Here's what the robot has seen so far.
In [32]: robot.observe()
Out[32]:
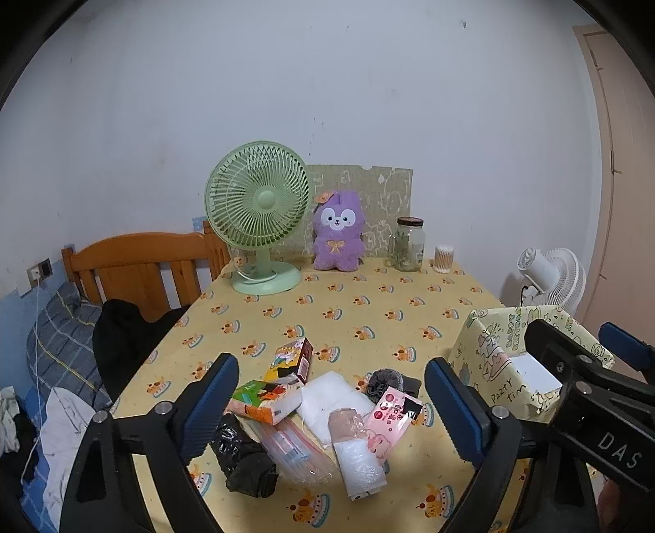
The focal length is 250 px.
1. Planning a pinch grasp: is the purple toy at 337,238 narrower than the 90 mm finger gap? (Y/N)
N.
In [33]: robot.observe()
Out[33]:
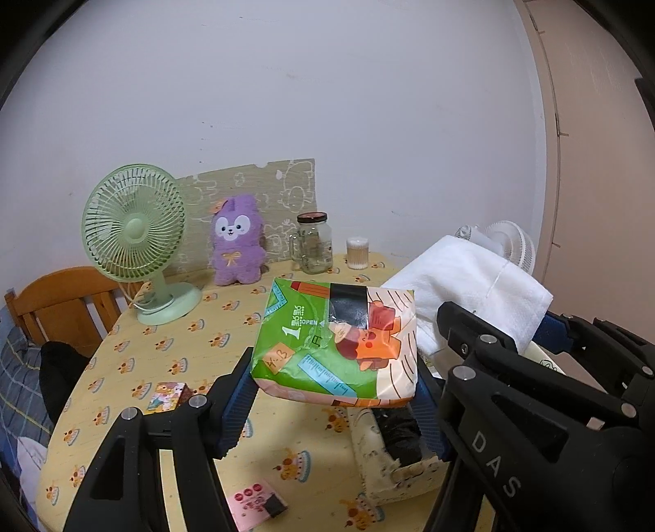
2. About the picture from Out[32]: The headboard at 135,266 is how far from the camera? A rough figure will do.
732 mm.
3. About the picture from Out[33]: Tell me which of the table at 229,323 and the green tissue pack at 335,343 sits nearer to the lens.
The green tissue pack.
